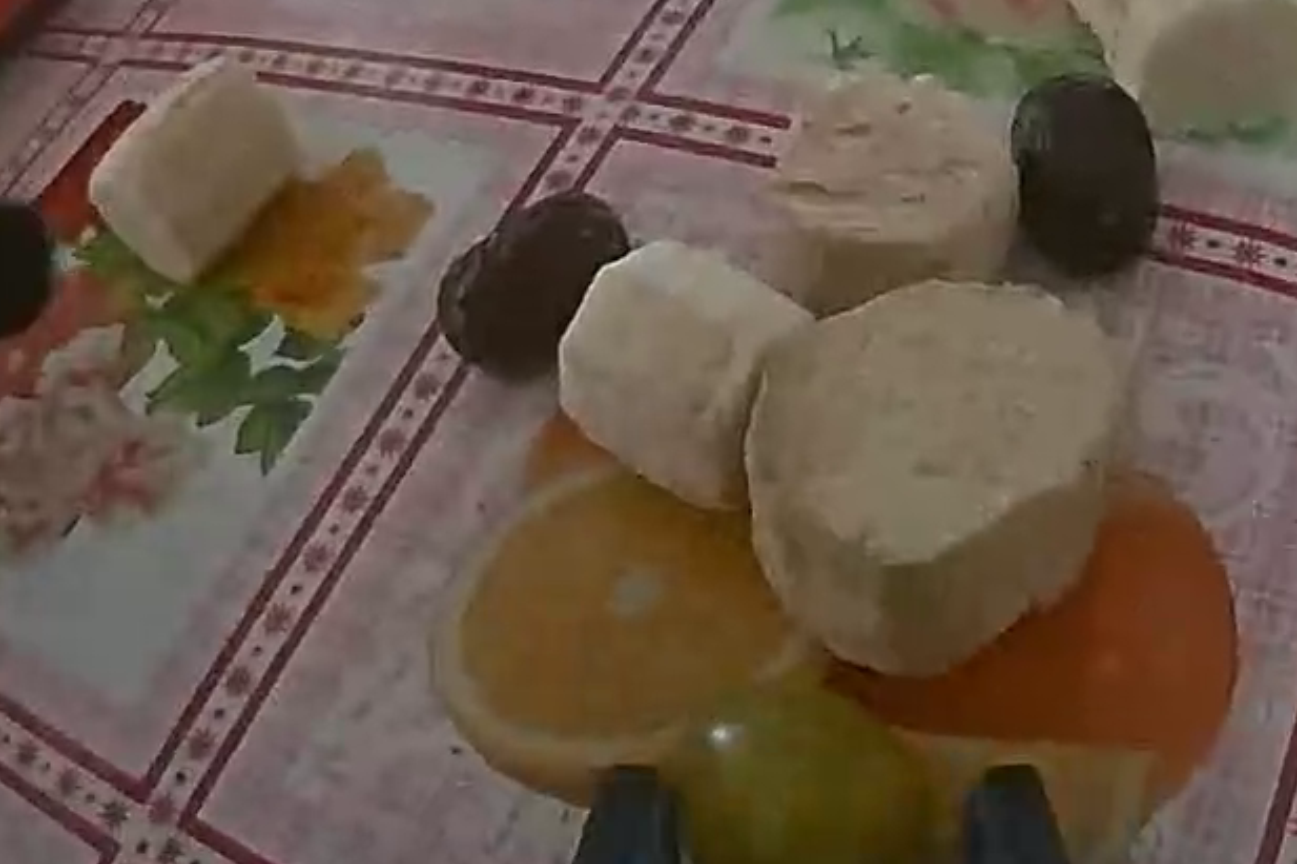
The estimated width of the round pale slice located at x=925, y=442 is 3.4 centimetres.
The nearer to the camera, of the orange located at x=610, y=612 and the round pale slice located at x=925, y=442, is the round pale slice.
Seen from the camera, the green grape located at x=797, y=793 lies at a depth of 11.7 centimetres.
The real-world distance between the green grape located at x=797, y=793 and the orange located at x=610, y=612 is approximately 3.8 centimetres.
